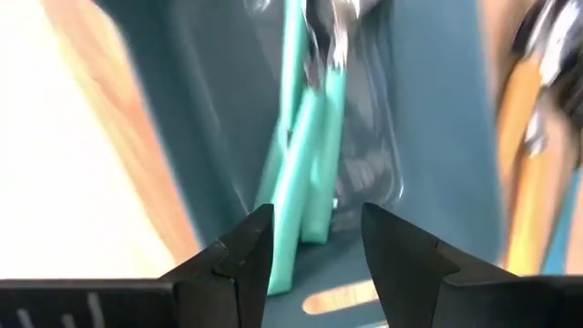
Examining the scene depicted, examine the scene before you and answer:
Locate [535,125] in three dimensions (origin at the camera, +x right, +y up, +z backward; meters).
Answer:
(0.156, 0.026, -0.188)

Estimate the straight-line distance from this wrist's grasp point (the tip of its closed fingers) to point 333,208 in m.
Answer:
0.085

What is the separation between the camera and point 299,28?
5.93 inches

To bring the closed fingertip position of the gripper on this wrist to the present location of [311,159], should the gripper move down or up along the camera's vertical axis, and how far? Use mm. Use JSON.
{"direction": "up", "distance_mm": 23}

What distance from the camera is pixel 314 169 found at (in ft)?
0.566

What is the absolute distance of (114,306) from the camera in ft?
0.116

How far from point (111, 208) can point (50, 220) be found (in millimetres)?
46

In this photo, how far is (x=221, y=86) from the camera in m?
0.183

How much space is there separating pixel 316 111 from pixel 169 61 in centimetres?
9.1

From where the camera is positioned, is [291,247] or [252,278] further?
[291,247]

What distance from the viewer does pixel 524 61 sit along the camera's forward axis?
0.178m

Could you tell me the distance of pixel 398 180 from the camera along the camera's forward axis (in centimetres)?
18.3

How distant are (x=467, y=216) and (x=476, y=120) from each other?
44 millimetres

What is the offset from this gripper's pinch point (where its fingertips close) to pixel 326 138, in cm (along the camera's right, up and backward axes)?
(0.9, 3.5, -5.8)

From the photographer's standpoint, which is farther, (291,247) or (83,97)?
(83,97)

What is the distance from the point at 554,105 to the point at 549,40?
40mm

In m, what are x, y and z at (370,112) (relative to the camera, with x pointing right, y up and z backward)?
(0.047, 0.033, -0.180)

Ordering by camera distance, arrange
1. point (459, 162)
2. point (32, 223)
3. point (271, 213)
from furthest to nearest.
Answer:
point (32, 223)
point (459, 162)
point (271, 213)

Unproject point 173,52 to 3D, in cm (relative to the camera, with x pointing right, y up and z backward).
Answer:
(-7.2, 6.8, -17.6)

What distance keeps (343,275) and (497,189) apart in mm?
86

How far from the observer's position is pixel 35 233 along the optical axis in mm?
209

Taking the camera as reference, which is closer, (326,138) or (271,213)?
(271,213)

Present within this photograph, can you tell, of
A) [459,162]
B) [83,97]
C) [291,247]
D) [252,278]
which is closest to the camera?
[252,278]

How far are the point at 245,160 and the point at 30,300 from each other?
15.7 cm

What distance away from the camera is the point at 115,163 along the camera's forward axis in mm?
197

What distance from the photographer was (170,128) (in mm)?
155

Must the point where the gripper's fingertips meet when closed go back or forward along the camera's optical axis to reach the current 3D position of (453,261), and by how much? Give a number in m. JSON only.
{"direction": "back", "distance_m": 0.047}
